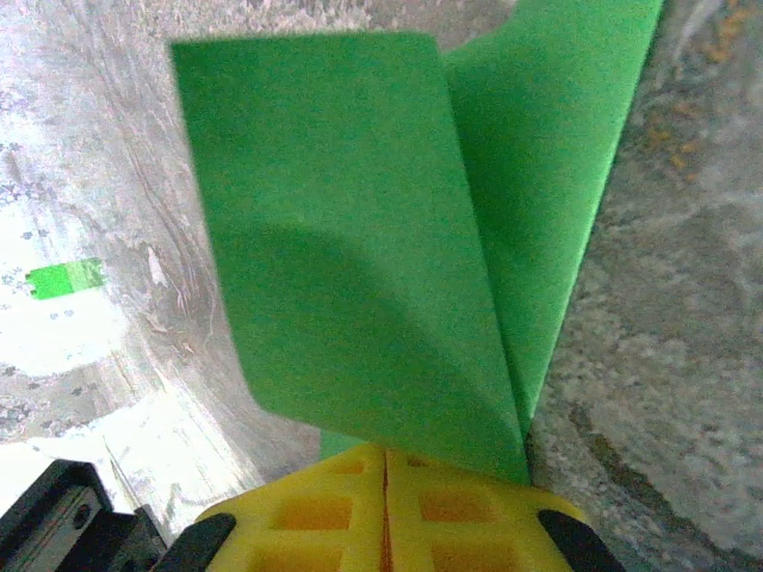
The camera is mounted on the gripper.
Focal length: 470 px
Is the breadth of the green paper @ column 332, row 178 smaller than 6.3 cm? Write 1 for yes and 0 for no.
1
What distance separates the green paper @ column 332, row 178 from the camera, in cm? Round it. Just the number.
5
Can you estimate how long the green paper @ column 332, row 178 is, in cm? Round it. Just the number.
6
